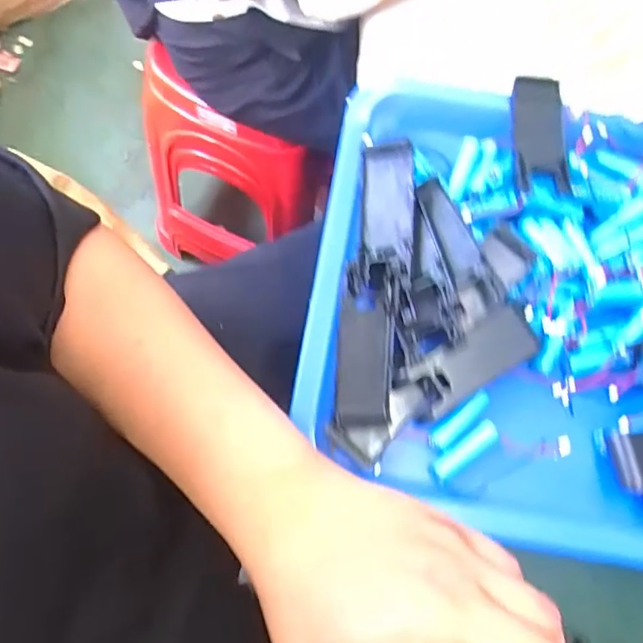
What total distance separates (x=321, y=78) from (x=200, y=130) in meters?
0.236

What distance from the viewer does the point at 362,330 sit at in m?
0.355

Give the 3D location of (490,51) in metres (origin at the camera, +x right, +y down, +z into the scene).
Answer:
(0.191, -0.305, 0.597)

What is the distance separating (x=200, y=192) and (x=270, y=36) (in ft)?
2.320

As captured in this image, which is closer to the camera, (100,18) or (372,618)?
(372,618)

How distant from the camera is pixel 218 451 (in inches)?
10.50

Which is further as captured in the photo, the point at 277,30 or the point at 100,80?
the point at 100,80

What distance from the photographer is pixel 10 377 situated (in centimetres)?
24.0

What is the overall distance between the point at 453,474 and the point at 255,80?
1.671ft

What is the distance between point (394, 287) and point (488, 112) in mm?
168

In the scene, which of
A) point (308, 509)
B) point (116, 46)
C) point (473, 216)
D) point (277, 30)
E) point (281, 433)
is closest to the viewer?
point (308, 509)

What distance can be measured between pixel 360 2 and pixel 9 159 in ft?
1.022

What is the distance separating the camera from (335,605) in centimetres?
21.9

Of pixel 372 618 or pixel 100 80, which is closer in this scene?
pixel 372 618

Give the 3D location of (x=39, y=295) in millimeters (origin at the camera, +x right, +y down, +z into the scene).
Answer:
(-153, -14, 287)

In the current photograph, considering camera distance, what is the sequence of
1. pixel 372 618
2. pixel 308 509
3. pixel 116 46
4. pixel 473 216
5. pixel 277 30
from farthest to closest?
pixel 116 46, pixel 277 30, pixel 473 216, pixel 308 509, pixel 372 618

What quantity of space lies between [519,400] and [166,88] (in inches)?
25.43

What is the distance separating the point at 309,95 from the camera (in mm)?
630

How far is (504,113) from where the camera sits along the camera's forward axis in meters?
0.405

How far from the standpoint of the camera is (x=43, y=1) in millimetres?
1399

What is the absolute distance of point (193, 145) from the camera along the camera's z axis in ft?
2.644

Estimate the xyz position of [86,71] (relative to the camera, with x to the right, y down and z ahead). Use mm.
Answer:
(-601, -637, 1351)

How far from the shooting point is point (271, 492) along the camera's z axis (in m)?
0.255
